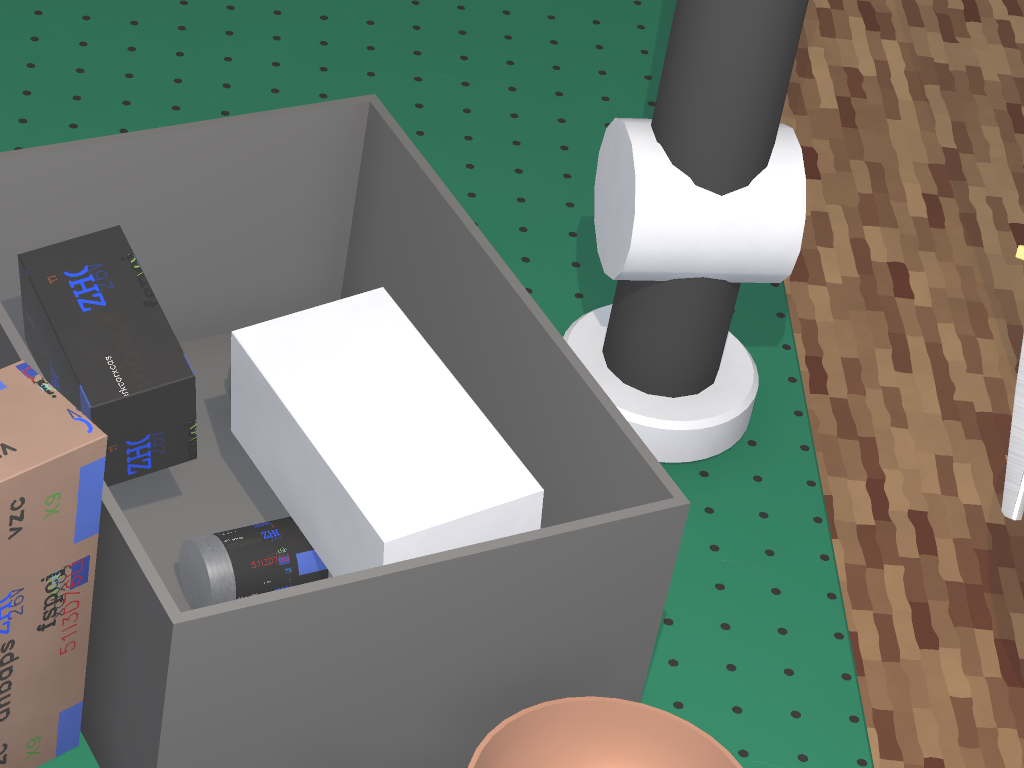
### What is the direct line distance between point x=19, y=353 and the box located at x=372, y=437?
roughly 20 cm

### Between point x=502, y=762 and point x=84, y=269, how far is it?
roughly 37 cm

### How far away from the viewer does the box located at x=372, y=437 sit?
roughly 170 cm

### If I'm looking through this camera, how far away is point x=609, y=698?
roughly 167 cm

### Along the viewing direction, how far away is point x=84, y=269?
roughly 175 cm

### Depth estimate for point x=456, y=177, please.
roughly 214 cm

